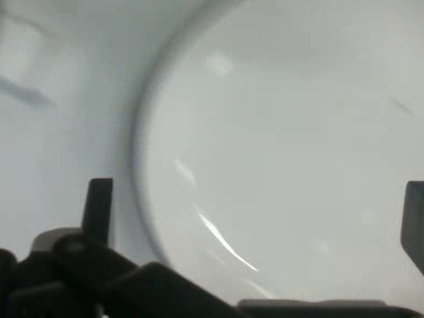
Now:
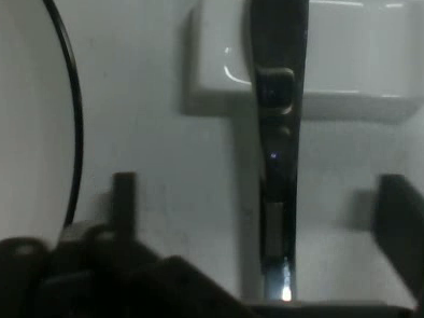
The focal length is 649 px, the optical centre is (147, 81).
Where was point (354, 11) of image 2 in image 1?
out of view
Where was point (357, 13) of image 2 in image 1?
out of view
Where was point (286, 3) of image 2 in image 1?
out of view
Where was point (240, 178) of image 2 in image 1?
out of view
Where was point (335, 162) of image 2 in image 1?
out of view
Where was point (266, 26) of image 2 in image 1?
out of view
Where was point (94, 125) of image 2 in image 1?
out of view
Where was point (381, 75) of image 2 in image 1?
out of view
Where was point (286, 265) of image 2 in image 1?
out of view
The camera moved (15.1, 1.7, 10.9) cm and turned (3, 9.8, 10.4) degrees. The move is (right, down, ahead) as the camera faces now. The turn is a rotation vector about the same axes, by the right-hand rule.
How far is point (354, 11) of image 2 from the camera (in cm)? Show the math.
Match in image 1: out of view, so can't triangulate
Depth by eye ≈ 19.2 cm
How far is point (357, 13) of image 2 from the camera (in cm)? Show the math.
Match in image 1: out of view, so can't triangulate
Depth by eye ≈ 19.2 cm
